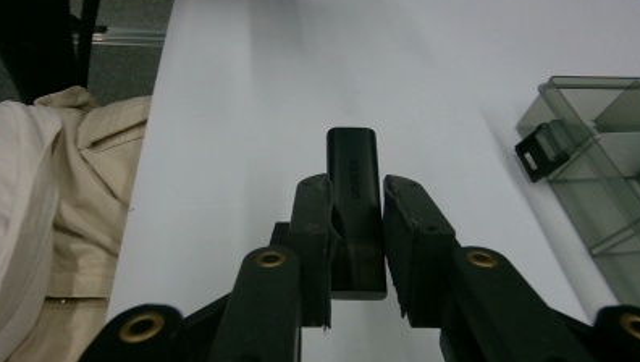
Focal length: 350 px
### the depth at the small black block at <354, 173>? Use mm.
About 99 millimeters from the camera.

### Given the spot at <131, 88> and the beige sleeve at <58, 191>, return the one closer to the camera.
The beige sleeve at <58, 191> is closer.

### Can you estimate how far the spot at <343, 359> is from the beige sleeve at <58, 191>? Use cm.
22.3 centimeters

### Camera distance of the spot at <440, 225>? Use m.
Maybe 0.072 meters.

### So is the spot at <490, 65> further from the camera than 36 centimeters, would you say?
No

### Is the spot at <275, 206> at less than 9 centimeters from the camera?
No

